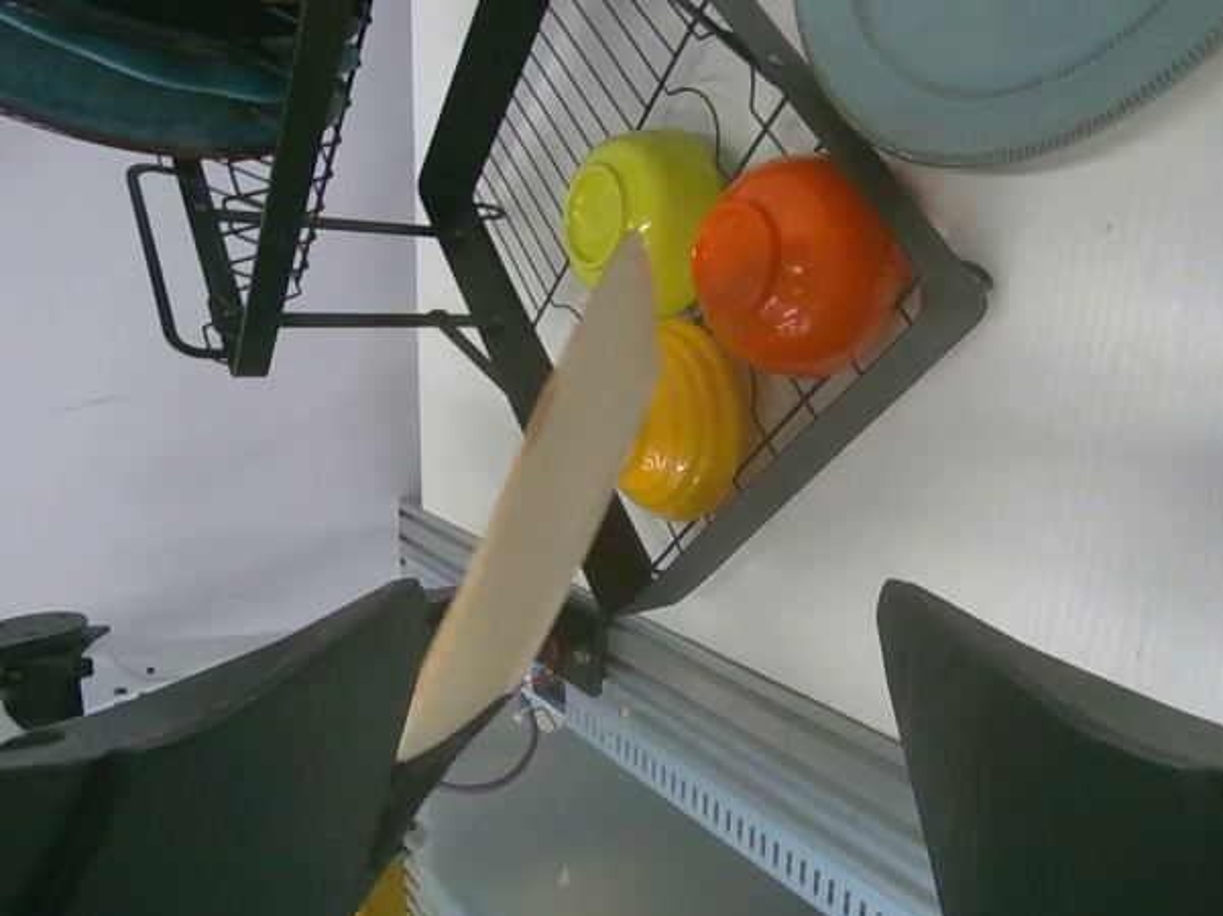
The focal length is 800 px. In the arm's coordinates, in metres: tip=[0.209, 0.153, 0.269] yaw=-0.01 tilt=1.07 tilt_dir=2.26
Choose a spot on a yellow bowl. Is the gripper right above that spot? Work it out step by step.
Yellow bowl: at (648, 182)
Spot straight below the gripper: (1147, 477)
Offset right in the picture ≈ -0.235 m
Offset up in the picture ≈ 0.148 m
Picture right, in the arm's axes = (cos(yaw), sin(yaw)) = (cos(-0.01), sin(-0.01)) = (1.000, -0.010)
Picture up, in the arm's axes = (-sin(yaw), cos(yaw)) = (0.010, 1.000)
Move = offset right · picture right + offset up · picture up = -0.235 · (1.000, -0.010) + 0.148 · (0.010, 1.000) = (-0.234, 0.150) m
Target = tip + move = (0.209, 0.153) + (-0.234, 0.150) = (-0.025, 0.303) m
Length of the move = √((-0.234)² + 0.150²) = 0.278 m
Lined up (within 0.02 m)? 0.278 ≥ 0.02, so no
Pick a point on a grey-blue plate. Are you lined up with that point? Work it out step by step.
Grey-blue plate: at (947, 82)
Spot straight below the gripper: (1147, 477)
Offset right in the picture ≈ -0.077 m
Offset up in the picture ≈ 0.164 m
Picture right, in the arm's axes = (cos(yaw), sin(yaw)) = (cos(-0.01), sin(-0.01)) = (1.000, -0.010)
Picture up, in the arm's axes = (-sin(yaw), cos(yaw)) = (0.010, 1.000)
Move = offset right · picture right + offset up · picture up = -0.077 · (1.000, -0.010) + 0.164 · (0.010, 1.000) = (-0.075, 0.165) m
Target = tip + move = (0.209, 0.153) + (-0.075, 0.165) = (0.134, 0.318) m
Length of the move = √((-0.075)² + 0.165²) = 0.181 m
Lined up (within 0.02 m)? 0.181 ≥ 0.02, so no
